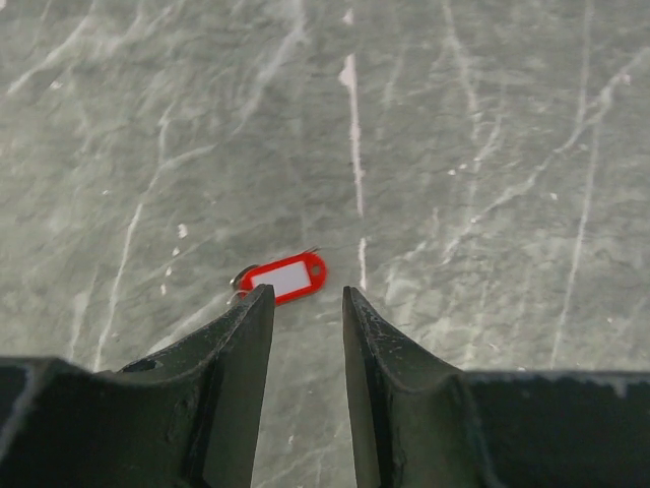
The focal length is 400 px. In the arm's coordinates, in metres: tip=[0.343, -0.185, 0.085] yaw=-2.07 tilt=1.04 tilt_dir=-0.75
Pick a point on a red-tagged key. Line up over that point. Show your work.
Red-tagged key: pixel (299, 275)
Where the gripper would land: (327, 296)
Gap right in the picture ≈ 0.012 m (measured in the arm's xy plane; from this camera angle, the point appears left of the landing spot)
Gap up in the picture ≈ 0.012 m
Picture right, in the arm's axes = (cos(yaw), sin(yaw)) = (cos(-2.07), sin(-2.07)) = (-0.479, -0.878)
Picture up, in the arm's axes = (-sin(yaw), cos(yaw)) = (0.878, -0.479)
Move = gap right × picture right + gap up × picture up = 0.012 × (-0.479, -0.878) + 0.012 × (0.878, -0.479) = (0.005, -0.016) m
Target = tip + move = (0.343, -0.185) + (0.005, -0.016) = (0.348, -0.201) m
Distance to move = √(0.005² + (-0.016)²) = 0.017 m
Lined up already (within 0.02 m)? 0.017 < 0.02, so yes
